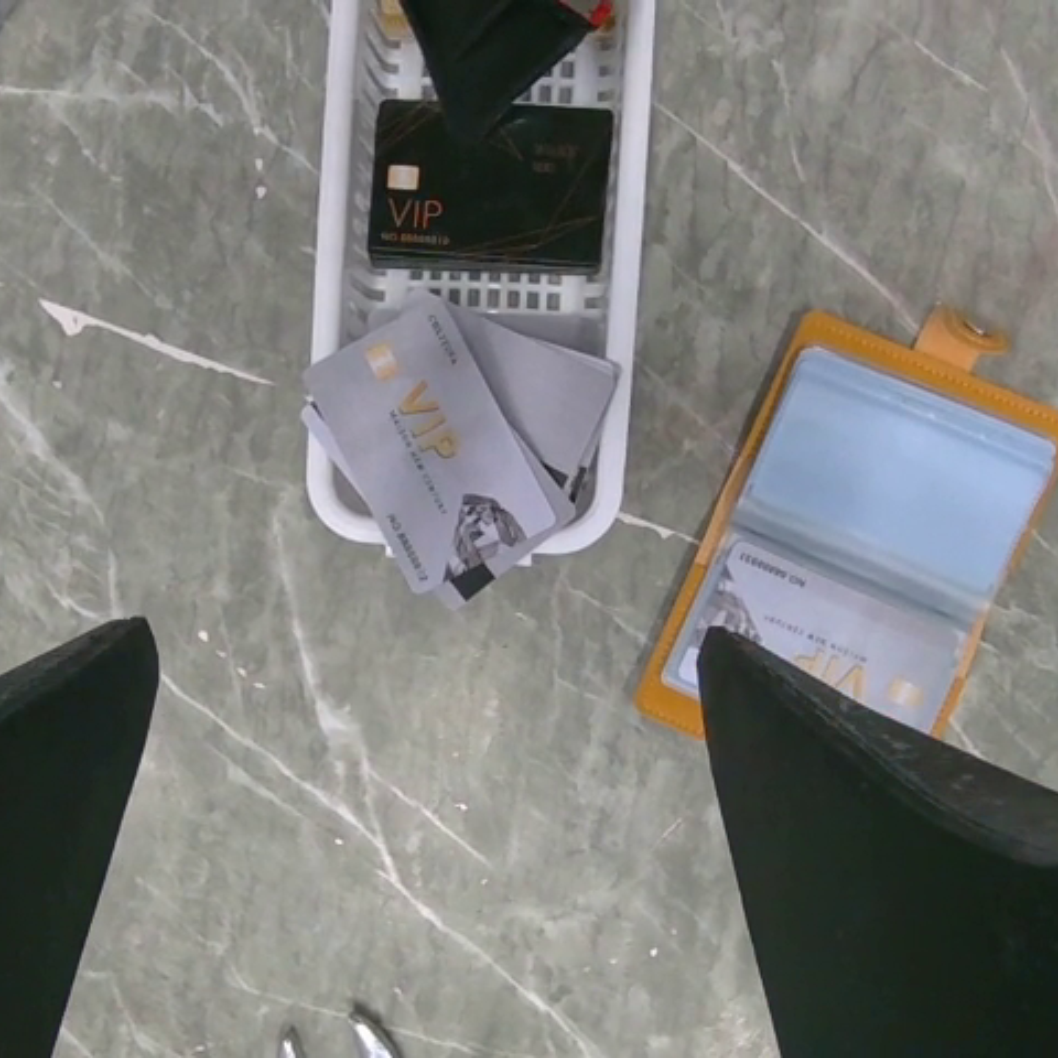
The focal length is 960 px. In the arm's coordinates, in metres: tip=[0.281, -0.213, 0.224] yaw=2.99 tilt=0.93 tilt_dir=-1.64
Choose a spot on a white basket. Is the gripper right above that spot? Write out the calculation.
White basket: at (378, 65)
Spot straight below the gripper: (510, 600)
Offset right in the image ≈ -0.047 m
Offset up in the image ≈ 0.194 m
Image right, in the arm's axes = (cos(yaw), sin(yaw)) = (cos(2.99), sin(2.99)) = (-0.989, 0.151)
Image up, in the arm's axes = (-sin(yaw), cos(yaw)) = (-0.151, -0.989)
Move = offset right · image right + offset up · image up = -0.047 · (-0.989, 0.151) + 0.194 · (-0.151, -0.989) = (0.017, -0.199) m
Target = tip + move = (0.281, -0.213) + (0.017, -0.199) = (0.298, -0.412) m
Length of the move = √(0.017² + (-0.199)²) = 0.200 m
Lined up (within 0.02 m)? 0.200 ≥ 0.02, so no
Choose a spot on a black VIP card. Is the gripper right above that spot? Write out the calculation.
Black VIP card: at (494, 203)
Spot straight below the gripper: (510, 600)
Offset right in the image ≈ -0.004 m
Offset up in the image ≈ 0.144 m
Image right, in the arm's axes = (cos(yaw), sin(yaw)) = (cos(2.99), sin(2.99)) = (-0.989, 0.151)
Image up, in the arm's axes = (-sin(yaw), cos(yaw)) = (-0.151, -0.989)
Move = offset right · image right + offset up · image up = -0.004 · (-0.989, 0.151) + 0.144 · (-0.151, -0.989) = (-0.018, -0.143) m
Target = tip + move = (0.281, -0.213) + (-0.018, -0.143) = (0.263, -0.356) m
Length of the move = √((-0.018)² + (-0.143)²) = 0.144 m
Lined up (within 0.02 m)? 0.144 ≥ 0.02, so no
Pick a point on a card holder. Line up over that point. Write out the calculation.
Card holder: at (895, 468)
Spot straight below the gripper: (510, 600)
Offset right in the image ≈ 0.137 m
Offset up in the image ≈ 0.048 m
Image right, in the arm's axes = (cos(yaw), sin(yaw)) = (cos(2.99), sin(2.99)) = (-0.989, 0.151)
Image up, in the arm's axes = (-sin(yaw), cos(yaw)) = (-0.151, -0.989)
Move = offset right · image right + offset up · image up = 0.137 · (-0.989, 0.151) + 0.048 · (-0.151, -0.989) = (-0.143, -0.027) m
Target = tip + move = (0.281, -0.213) + (-0.143, -0.027) = (0.138, -0.240) m
Length of the move = √((-0.143)² + (-0.027)²) = 0.146 m
Already lined up (within 0.02 m)? 0.146 ≥ 0.02, so no
